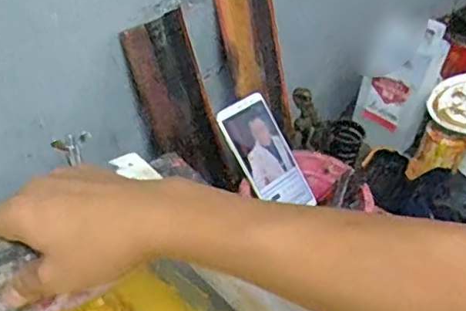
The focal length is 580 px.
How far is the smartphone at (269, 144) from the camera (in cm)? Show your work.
Edges: (253, 93), (313, 206)
True size parallel to the image plane ≈ 15.3 cm
Apparent size = √((313 − 253)² + (206 − 93)²) = 128 px
Depth = focal length × true size ÷ apparent size = 580 × 15.3 ÷ 128 = 69.3 cm
